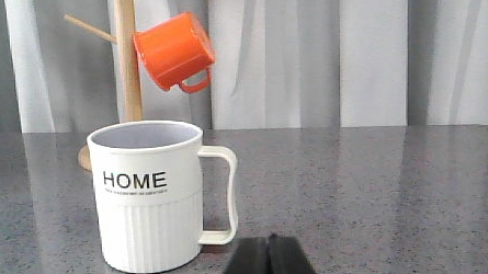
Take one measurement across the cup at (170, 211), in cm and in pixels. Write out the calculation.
Actual span: about 11.9 cm
Edge pixels: (158, 121), (178, 267)
Apparent span = sqrt((178 - 158)^2 + (267 - 121)^2) = 147 px
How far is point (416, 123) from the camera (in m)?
0.793
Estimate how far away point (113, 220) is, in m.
0.383
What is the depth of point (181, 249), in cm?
39.7
